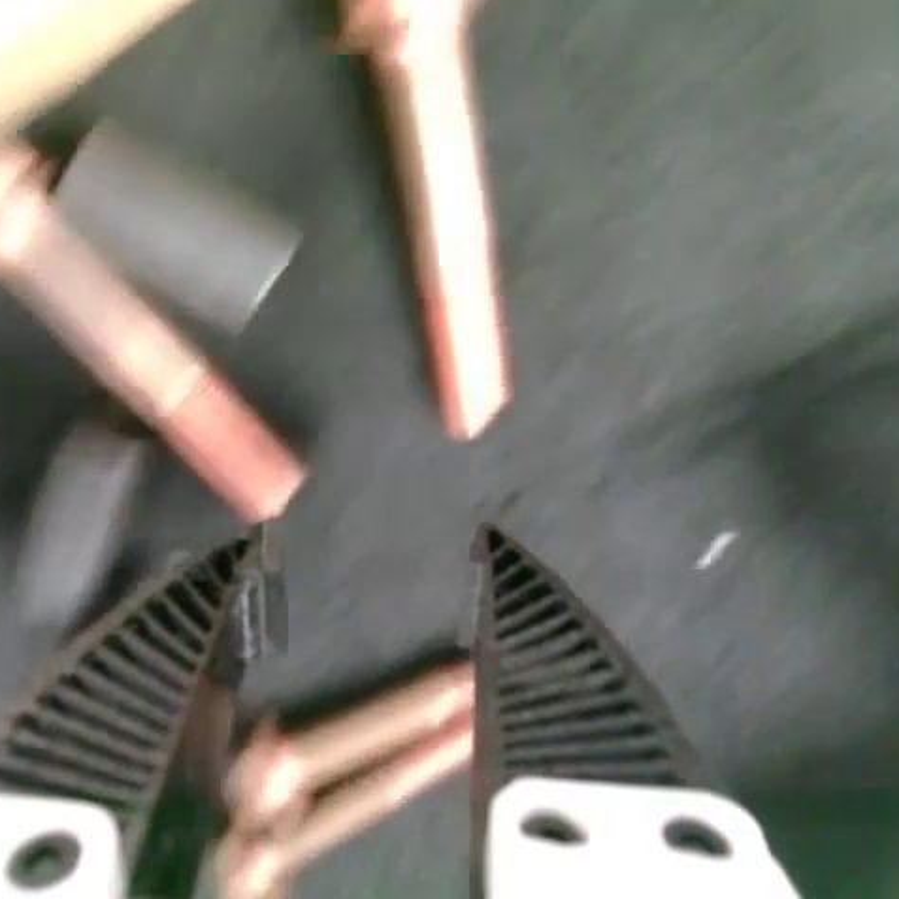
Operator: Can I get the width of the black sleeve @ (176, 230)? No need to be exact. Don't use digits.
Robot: Two centimetres
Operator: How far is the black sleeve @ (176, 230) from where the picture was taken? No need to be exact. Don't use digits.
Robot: Thirteen centimetres
